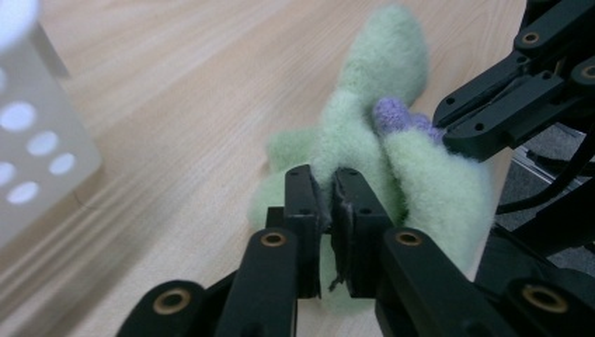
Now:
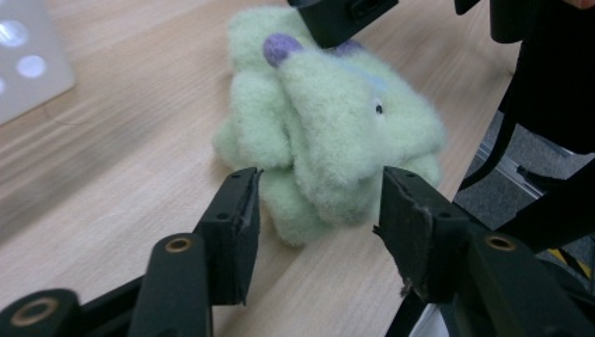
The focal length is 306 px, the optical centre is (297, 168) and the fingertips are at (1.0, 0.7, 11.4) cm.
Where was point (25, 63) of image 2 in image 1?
[56, 164]
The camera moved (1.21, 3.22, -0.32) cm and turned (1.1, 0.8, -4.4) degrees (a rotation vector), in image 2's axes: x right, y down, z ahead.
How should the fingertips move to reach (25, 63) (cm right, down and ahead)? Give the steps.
Match in image 1: (56, 164)
Lens distortion: small
With the camera's turn undone = (56, 164) rotated by (-1.1, -0.8, 4.4) degrees = (50, 151)
Shift in y = 151 - 63 = 88 px
Pixels from centre = 151 - 168 = -17 px
Depth = (focal length × move down - pixels from centre × move ahead) / shift = (306 × 3.22 - (-17) × (-0.32)) / 88 = (985.32 - 5.44) / 88 = 979.88 / 88 = 11.1 cm
Right of the camera = (x - centre x) × depth / focal length = (25 - 297) × 11.1 / 306 = -9.9 cm
Down from the camera = (y - centre y) × depth / focal length = (63 - 168) × 11.1 / 306 = -3.8 cm
From the fingertips = (right, down, depth) - fingertips = (-9.9, -3.8, 11.1) - (1.0, 0.7, 11.4) = (-10.9, -4.5, -0.3) cm
Between the fingers? no
